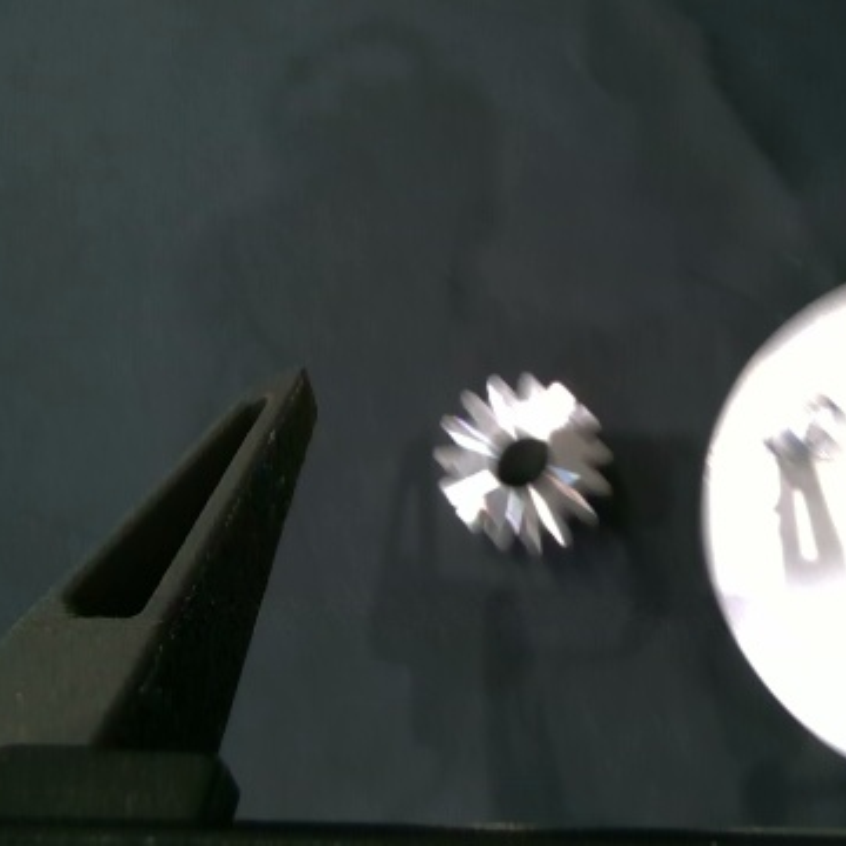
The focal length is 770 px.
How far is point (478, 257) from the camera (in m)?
0.216
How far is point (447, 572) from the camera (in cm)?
21.2
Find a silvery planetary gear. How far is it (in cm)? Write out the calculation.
Pixel: (525, 457)
Edges: (465, 521), (582, 404)
Size in pixels = sqrt((582 - 465)**2 + (521 - 404)**2) = 165 px
Physical size ~ 4.0 cm
Distance from the camera = focal length * physical size / size in pixels = 770 * 4.0 / 165 = 18.7 cm
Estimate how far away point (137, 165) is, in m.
0.222
